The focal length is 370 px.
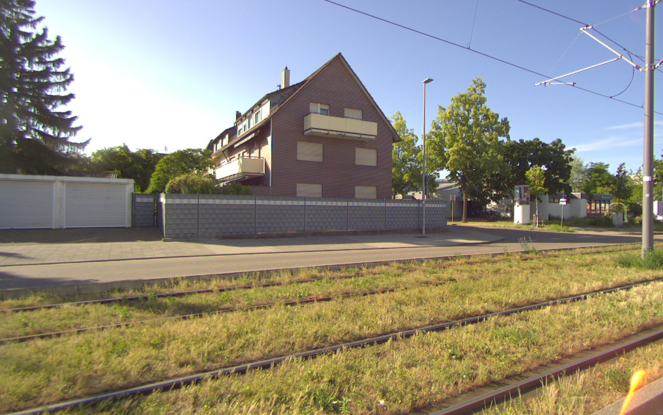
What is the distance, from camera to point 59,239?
555 inches

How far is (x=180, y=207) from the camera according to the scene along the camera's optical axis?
15.5 meters

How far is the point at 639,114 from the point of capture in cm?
1030

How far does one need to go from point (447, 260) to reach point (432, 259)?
505 millimetres

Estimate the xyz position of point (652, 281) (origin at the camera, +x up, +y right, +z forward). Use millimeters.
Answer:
(-1450, 6594, 7611)

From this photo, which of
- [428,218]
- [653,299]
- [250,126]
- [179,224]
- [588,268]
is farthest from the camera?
[250,126]

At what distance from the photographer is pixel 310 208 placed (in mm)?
18557

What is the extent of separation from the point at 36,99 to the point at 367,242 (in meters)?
31.0

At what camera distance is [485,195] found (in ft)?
152

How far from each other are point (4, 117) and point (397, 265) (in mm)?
32828

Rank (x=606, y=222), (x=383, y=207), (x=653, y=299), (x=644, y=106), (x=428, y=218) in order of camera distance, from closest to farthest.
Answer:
(x=653, y=299)
(x=644, y=106)
(x=383, y=207)
(x=428, y=218)
(x=606, y=222)

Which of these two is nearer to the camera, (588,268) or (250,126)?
(588,268)

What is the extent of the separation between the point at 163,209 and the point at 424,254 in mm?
10455

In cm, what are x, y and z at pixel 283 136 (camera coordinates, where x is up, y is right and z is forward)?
(453, -321, 2452)

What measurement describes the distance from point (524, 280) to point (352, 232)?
1242 cm

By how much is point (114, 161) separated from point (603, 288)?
53202mm

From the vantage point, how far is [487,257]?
11.2 m

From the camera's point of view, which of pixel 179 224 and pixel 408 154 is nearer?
pixel 179 224

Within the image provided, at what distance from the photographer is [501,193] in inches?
1795

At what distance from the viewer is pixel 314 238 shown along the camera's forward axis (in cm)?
1665

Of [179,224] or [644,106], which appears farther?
[179,224]

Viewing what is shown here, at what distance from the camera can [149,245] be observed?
13039 mm

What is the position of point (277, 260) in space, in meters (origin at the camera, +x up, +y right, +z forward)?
(-1.42, -1.52, 10.30)
